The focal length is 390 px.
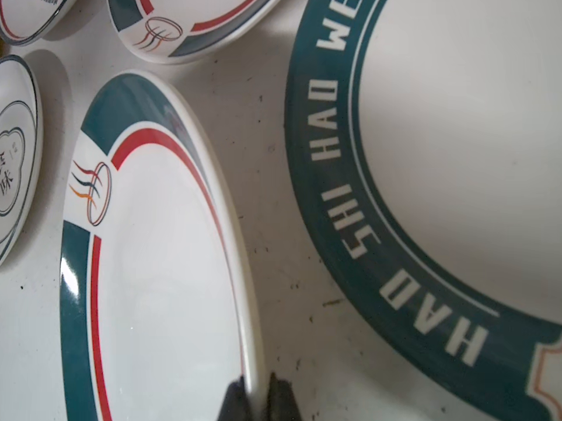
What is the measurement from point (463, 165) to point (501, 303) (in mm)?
40

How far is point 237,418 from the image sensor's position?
0.08m

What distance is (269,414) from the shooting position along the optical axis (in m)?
0.08

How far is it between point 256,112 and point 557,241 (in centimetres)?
12.2

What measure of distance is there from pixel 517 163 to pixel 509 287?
34 mm

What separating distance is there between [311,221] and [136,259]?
88mm

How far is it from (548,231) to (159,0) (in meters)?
0.22

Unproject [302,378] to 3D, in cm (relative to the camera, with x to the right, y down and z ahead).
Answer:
(0.8, 6.0, 15.8)

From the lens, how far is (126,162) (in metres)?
0.17

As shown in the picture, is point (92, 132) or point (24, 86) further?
point (24, 86)

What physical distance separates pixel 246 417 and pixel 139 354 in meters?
0.11

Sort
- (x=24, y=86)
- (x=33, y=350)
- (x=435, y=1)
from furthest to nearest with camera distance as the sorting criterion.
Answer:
(x=24, y=86) > (x=33, y=350) > (x=435, y=1)

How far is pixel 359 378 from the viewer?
0.15 m

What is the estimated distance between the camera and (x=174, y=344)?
16.1 centimetres

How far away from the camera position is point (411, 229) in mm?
133

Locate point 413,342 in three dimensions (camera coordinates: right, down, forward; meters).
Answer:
(0.038, 0.035, 0.119)

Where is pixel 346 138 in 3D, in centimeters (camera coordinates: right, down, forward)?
(2.4, -2.5, 14.5)

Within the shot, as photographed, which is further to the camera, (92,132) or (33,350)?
(33,350)

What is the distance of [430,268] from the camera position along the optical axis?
127mm

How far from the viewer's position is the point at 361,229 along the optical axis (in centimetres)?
13.7

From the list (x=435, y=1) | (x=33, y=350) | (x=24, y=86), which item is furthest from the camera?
(x=24, y=86)

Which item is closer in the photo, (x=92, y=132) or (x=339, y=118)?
(x=339, y=118)

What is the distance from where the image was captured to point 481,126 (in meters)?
0.13
